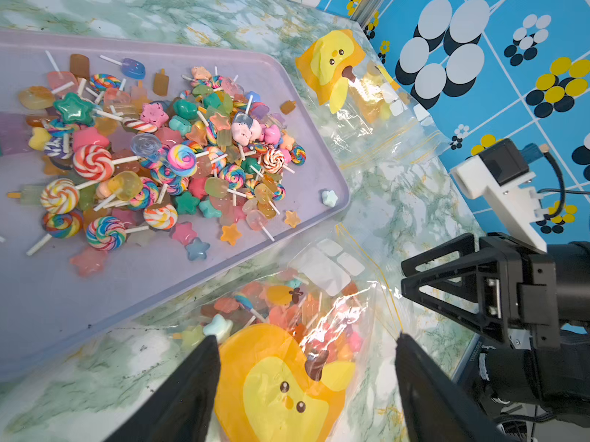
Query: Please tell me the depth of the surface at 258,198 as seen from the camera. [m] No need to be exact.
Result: 0.29 m
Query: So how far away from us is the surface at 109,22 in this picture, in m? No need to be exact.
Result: 0.29 m
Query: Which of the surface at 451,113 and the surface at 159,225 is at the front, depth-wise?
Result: the surface at 159,225
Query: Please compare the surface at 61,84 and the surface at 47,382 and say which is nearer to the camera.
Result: the surface at 47,382
